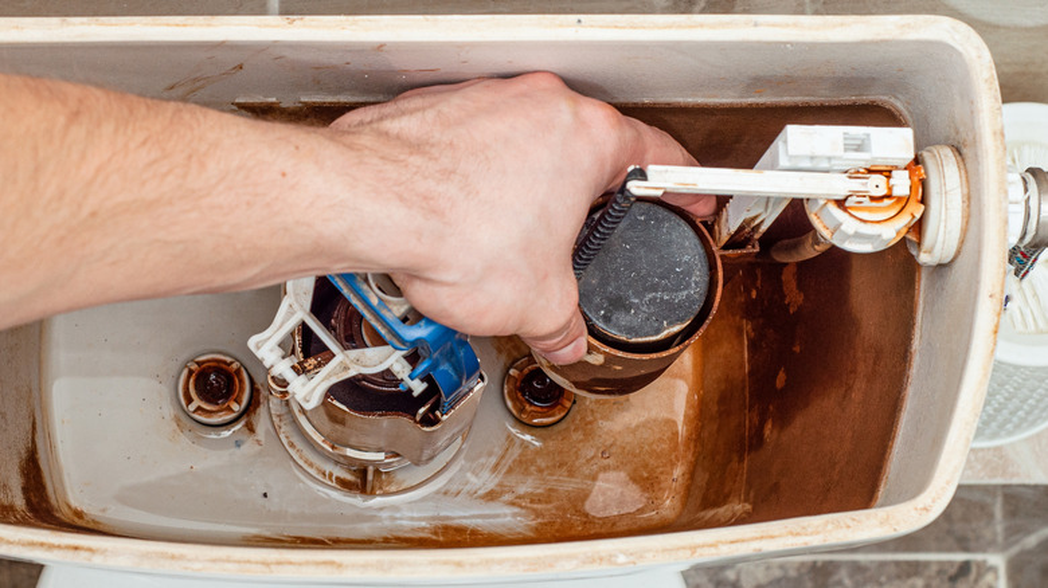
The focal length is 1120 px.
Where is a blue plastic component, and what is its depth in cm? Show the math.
Pixel: (419, 337)
Opposite edges: (331, 274), (473, 387)
Size in the image = √((473 − 331)² + (387 − 274)²) = 181 px
Real size ≈ 7.1 cm
Depth = focal length × real size / size in the image = 1120 × 7.1 / 181 = 43.9 cm
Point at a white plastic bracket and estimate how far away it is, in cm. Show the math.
Pixel: (813, 160)
Opposite edges: (716, 222), (907, 128)
Size in the image = √((907 − 716)² + (222 − 128)²) = 213 px
Real size ≈ 7.6 cm
Depth = focal length × real size / size in the image = 1120 × 7.6 / 213 = 40.0 cm
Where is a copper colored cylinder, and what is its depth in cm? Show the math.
Pixel: (633, 360)
Opposite edges: (581, 394), (720, 270)
Size in the image = √((720 − 581)² + (394 − 270)²) = 186 px
Real size ≈ 7.8 cm
Depth = focal length × real size / size in the image = 1120 × 7.8 / 186 = 47.0 cm
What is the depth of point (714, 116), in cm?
48.4
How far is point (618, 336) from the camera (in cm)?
45.1
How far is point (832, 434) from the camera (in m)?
0.483
